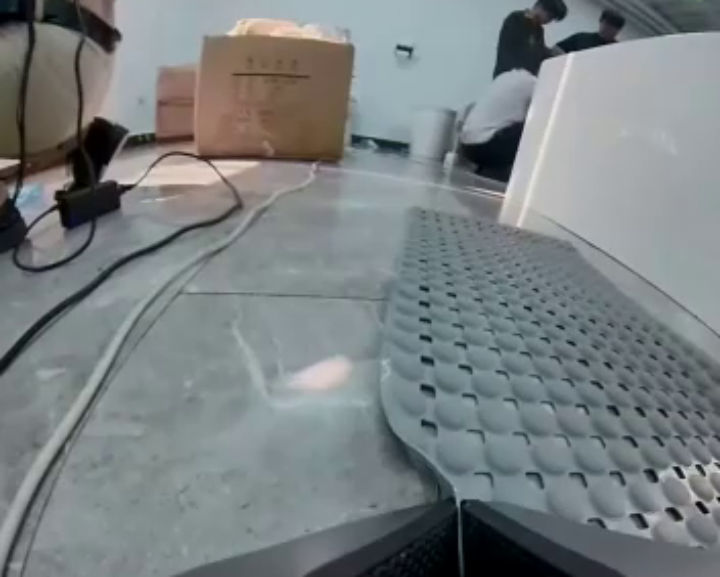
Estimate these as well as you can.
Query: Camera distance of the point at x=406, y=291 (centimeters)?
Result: Roughly 28.9 cm.
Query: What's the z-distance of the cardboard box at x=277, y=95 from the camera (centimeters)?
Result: Roughly 113.3 cm.
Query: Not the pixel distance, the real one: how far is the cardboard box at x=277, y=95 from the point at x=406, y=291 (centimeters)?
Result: Roughly 116.9 cm.
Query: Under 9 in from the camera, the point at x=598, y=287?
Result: No.
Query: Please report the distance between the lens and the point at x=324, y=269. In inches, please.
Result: Roughly 12.9 in.
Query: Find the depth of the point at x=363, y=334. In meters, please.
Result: Roughly 0.227 m.
